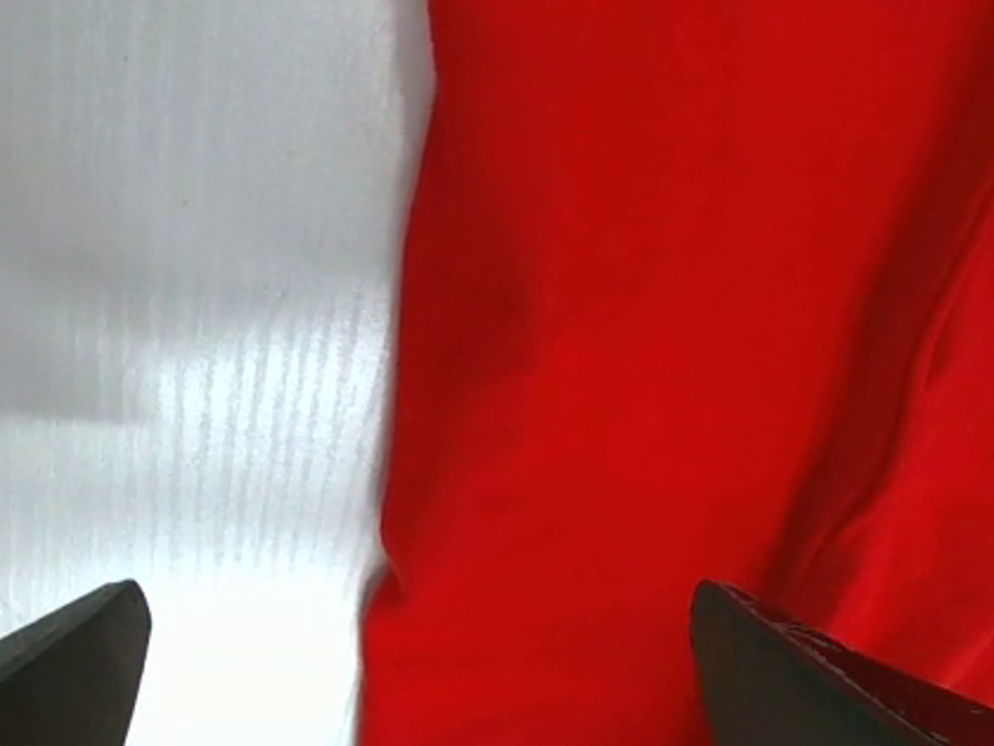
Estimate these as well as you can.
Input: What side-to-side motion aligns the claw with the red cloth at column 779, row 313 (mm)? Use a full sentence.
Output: The left-right offset of the red cloth at column 779, row 313 with respect to the end effector is 80 mm to the right.
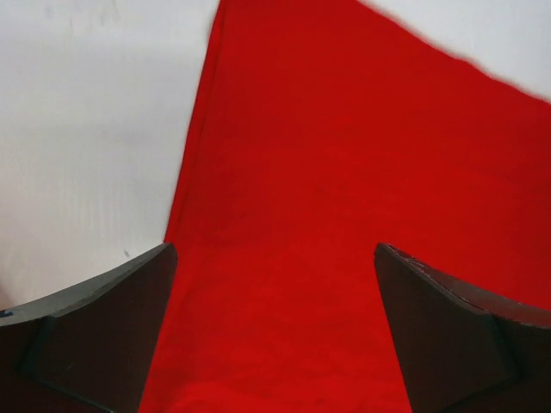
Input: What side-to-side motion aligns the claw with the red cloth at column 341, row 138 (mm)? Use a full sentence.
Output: The left-right offset of the red cloth with respect to the end effector is 64 mm to the right.
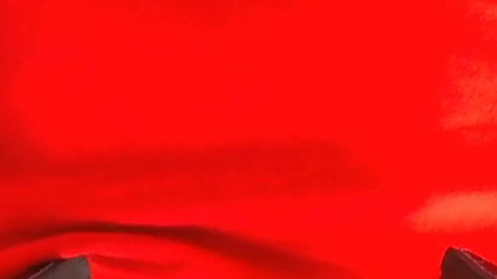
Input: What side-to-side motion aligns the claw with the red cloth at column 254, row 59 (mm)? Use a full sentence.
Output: The left-right offset of the red cloth with respect to the end effector is 2 mm to the right.
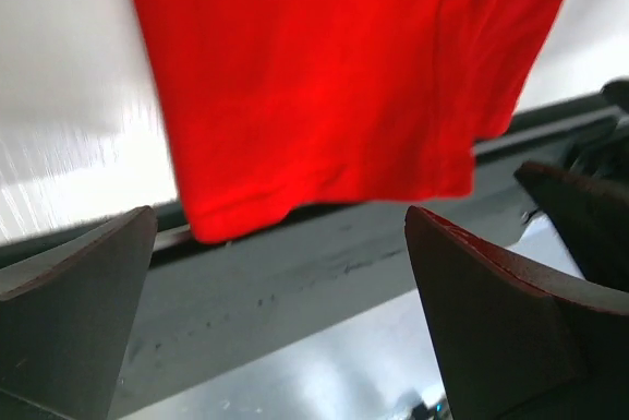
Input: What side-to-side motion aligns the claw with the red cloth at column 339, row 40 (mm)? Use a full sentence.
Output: The left-right offset of the red cloth with respect to the end effector is 28 mm to the right.
